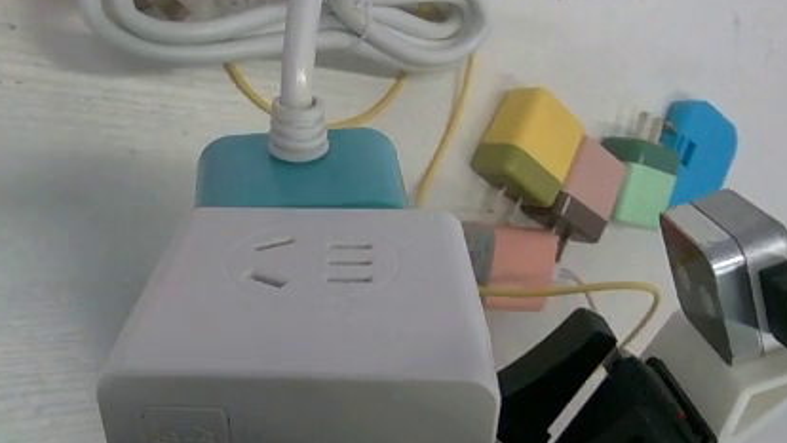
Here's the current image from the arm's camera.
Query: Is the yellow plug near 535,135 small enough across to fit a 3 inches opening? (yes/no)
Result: Yes.
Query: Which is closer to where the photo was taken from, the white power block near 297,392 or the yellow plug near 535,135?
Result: The white power block, by the look of it.
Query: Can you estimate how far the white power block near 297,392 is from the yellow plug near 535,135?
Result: The distance is about 27.7 centimetres.
